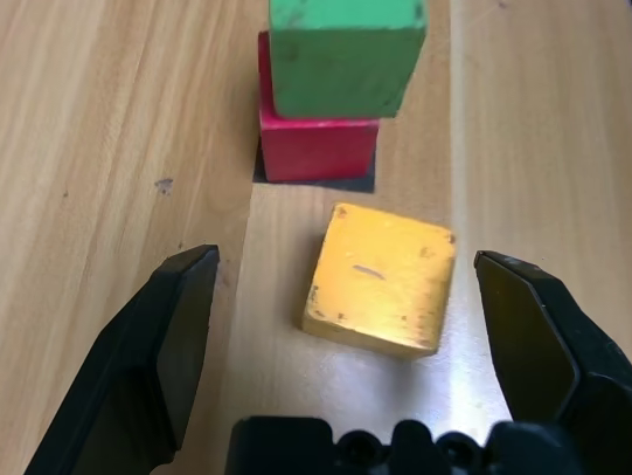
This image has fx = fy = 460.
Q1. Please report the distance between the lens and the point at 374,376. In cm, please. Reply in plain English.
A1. The distance from the camera to the point at 374,376 comes out to 16.1cm.

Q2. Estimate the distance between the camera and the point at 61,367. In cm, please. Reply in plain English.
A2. The distance from the camera to the point at 61,367 comes out to 15.9cm.

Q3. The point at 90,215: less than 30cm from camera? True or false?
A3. true

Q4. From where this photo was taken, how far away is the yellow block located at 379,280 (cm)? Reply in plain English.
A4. The photo places the yellow block located at 379,280 at a depth of 13.4cm.

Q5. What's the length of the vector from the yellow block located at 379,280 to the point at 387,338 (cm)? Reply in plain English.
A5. Going straight from the yellow block located at 379,280 to the point at 387,338 covers 1.7cm.

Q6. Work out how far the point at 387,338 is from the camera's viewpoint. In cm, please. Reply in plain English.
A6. The photo places the point at 387,338 at a depth of 12.9cm.

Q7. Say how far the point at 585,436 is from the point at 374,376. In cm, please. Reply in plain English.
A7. The point at 585,436 and the point at 374,376 sit about 8.7cm from each other.

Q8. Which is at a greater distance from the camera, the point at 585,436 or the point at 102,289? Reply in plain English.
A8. Given the point at 585,436 and the point at 102,289, the farther one from the lens is the point at 102,289.

